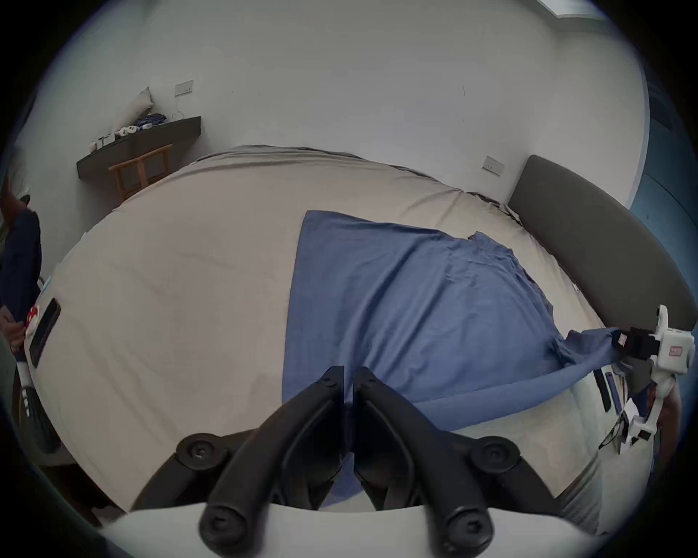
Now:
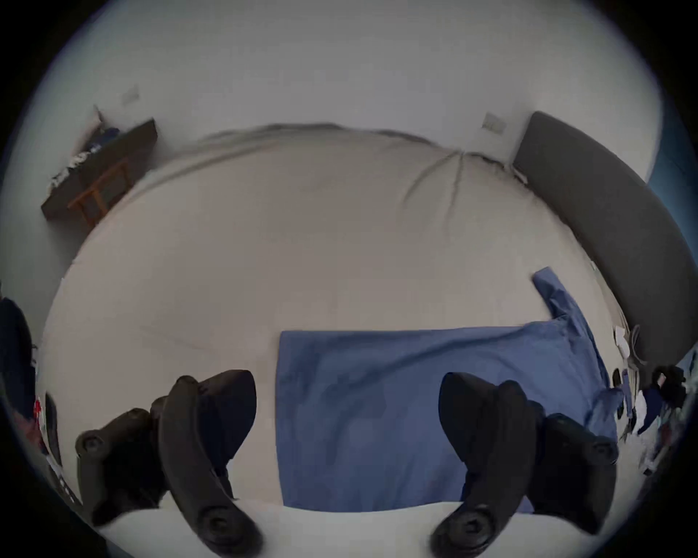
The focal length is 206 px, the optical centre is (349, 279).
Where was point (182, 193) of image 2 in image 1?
[232, 180]
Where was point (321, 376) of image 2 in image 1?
[339, 288]
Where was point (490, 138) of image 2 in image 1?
[488, 179]
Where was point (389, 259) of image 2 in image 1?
[389, 240]
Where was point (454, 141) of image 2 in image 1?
[456, 180]
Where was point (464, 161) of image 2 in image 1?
[461, 196]
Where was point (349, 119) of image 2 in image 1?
[368, 152]
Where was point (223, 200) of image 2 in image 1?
[269, 190]
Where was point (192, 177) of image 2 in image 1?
[239, 171]
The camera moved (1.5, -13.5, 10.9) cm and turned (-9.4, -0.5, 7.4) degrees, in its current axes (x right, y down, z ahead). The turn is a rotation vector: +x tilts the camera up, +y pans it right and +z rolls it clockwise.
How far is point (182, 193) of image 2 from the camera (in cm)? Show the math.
In image 1: (232, 180)
Lens distortion: too large to triangulate
Depth by eye: about 39.8 cm
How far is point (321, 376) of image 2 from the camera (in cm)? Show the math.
In image 1: (339, 288)
Lens distortion: too large to triangulate
Depth by eye: about 19.5 cm
